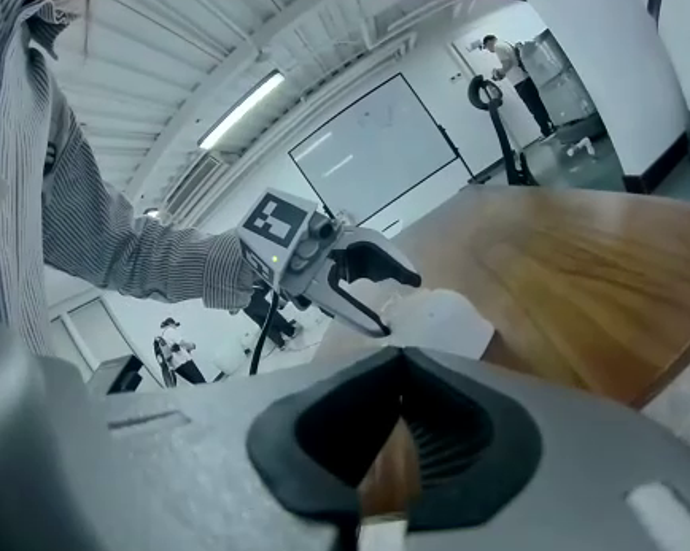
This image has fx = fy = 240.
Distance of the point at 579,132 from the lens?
114 centimetres

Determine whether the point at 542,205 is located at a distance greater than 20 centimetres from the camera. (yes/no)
yes

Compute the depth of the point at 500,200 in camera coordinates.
52 centimetres

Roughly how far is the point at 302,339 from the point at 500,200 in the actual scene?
331 centimetres

